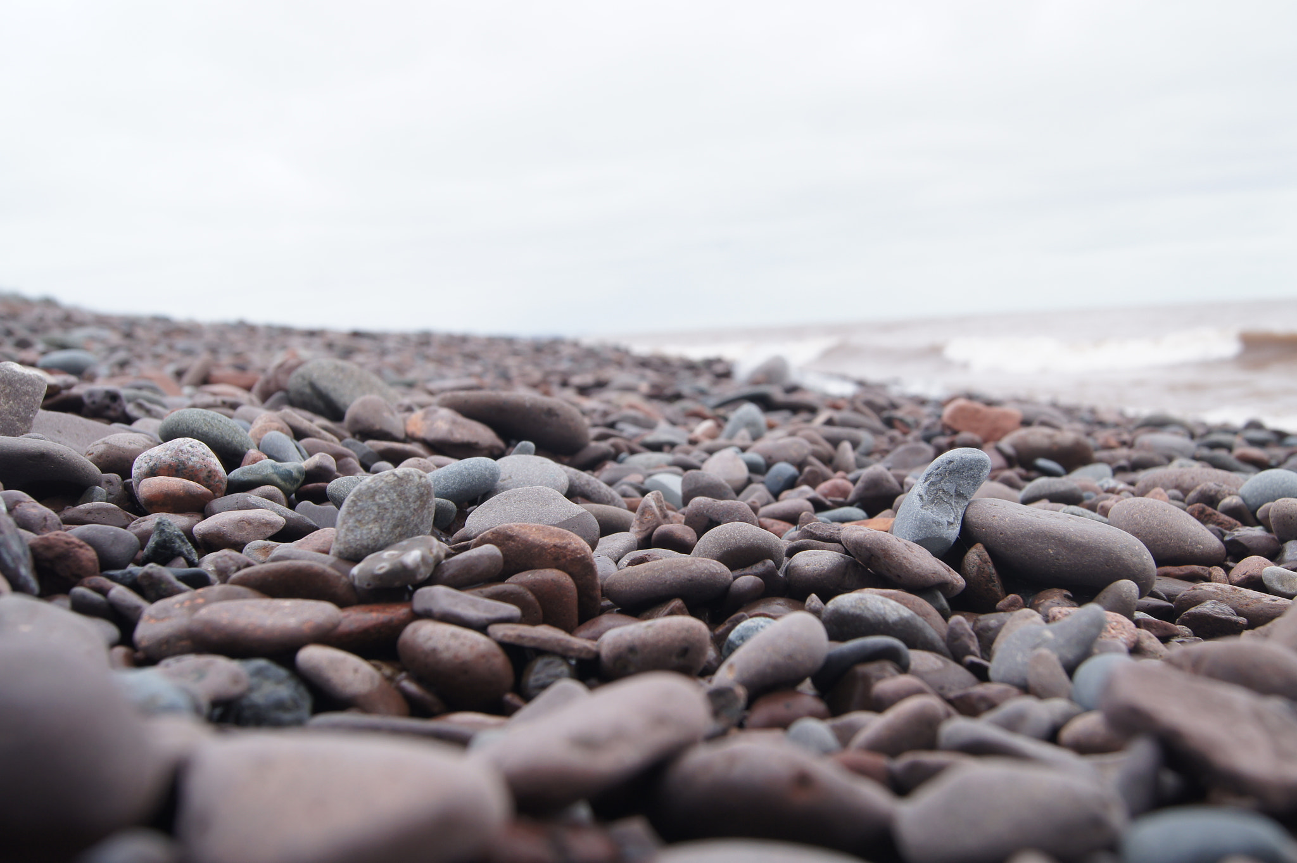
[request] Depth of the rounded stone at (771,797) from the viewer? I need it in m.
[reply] The rounded stone at (771,797) sits about 0.262 m away.
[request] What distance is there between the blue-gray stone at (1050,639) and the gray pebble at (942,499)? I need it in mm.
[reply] Around 119 mm.
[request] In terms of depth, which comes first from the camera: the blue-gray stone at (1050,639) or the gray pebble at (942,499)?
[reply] Closer: the blue-gray stone
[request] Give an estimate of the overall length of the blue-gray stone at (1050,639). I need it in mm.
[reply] That's around 55 mm.
